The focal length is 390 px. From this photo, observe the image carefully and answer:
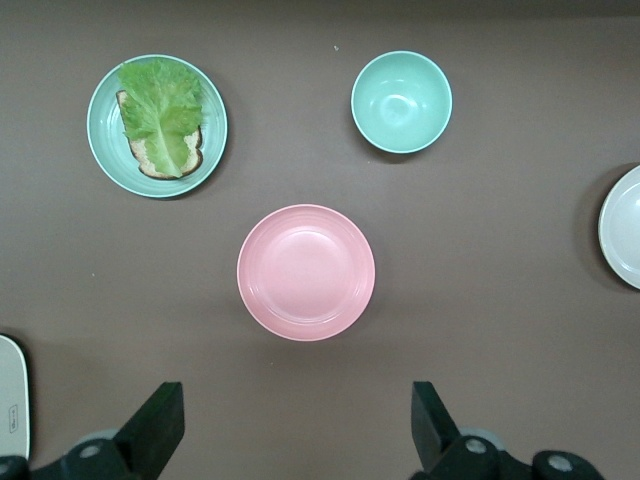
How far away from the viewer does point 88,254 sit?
580 mm

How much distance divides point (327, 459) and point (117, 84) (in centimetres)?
64.0

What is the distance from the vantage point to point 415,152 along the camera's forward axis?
570mm

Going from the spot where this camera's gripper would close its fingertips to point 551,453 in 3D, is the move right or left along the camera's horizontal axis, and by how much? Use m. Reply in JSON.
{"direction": "right", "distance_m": 0.070}

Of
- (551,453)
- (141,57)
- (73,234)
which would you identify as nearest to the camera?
(551,453)

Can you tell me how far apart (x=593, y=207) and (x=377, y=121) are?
0.348 metres

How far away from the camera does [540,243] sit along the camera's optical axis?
22.72 inches

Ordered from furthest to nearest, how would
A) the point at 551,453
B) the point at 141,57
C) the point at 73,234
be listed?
the point at 73,234, the point at 141,57, the point at 551,453

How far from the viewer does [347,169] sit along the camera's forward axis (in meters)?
0.573

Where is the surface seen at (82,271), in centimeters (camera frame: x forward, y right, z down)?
(58.2, -36.4, 4.1)

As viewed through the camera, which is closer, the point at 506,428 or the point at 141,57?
the point at 141,57

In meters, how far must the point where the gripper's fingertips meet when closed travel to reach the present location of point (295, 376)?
0.451

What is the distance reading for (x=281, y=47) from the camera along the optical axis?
561 mm

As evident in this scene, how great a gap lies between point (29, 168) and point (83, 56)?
0.604 feet

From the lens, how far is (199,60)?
56.2 centimetres

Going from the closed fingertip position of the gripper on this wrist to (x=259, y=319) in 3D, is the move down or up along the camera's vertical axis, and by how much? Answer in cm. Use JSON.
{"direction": "down", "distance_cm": 4.6}

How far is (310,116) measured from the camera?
567mm

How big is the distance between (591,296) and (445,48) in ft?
1.412

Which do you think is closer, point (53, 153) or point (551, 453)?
point (551, 453)

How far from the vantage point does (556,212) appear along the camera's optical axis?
1.884 feet

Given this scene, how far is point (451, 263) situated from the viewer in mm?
580

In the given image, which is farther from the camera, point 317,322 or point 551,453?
point 317,322

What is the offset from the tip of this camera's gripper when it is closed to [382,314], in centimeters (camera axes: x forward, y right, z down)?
(42.2, 10.0, 4.4)

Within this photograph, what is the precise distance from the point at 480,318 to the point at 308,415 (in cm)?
30.2

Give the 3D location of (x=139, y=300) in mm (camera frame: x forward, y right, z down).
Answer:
(585, -278, 85)

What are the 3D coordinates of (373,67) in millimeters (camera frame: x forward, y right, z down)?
(527, 69, -242)

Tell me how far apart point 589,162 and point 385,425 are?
0.501m
